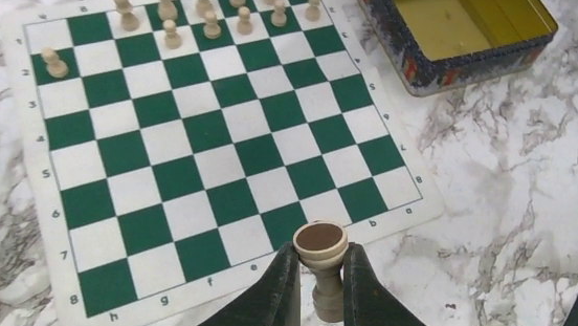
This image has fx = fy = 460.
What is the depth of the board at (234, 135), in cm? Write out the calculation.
True span ≈ 33.2 cm
Edges: (29, 180), (389, 103)
Span in the image = √((389 − 29)² + (180 − 103)²) = 368 px
Depth = focal length × true span / span in the image = 460 × 33.2 / 368 = 41.5 cm
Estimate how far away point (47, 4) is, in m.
0.447
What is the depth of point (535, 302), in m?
0.410
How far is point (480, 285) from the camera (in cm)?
40.7
